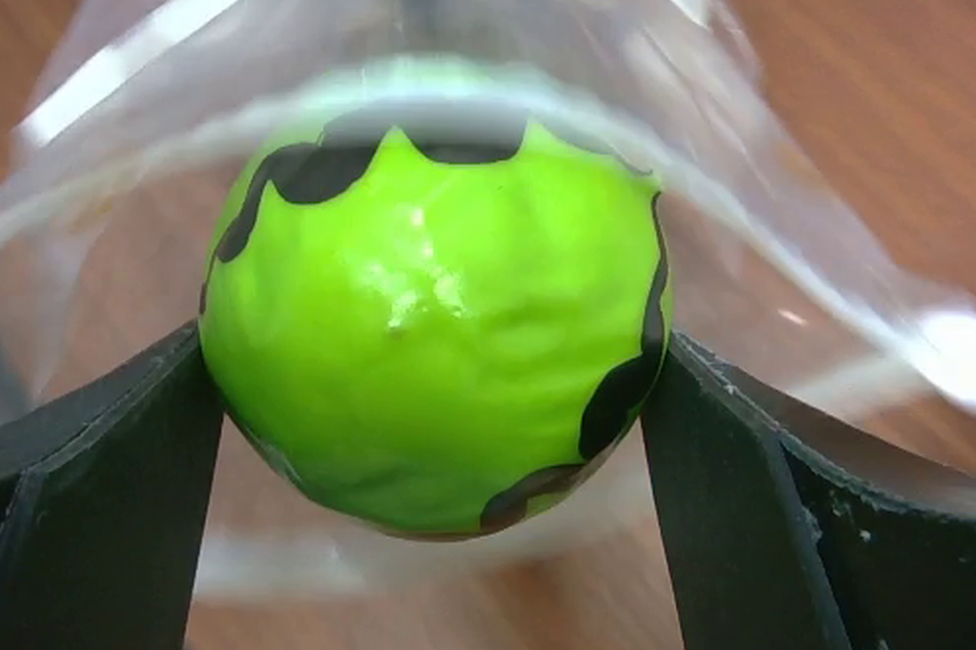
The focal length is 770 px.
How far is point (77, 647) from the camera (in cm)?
8.5
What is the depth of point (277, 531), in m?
0.261
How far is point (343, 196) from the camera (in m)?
0.110
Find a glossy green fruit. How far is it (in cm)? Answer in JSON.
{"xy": [436, 331], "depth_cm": 10.2}
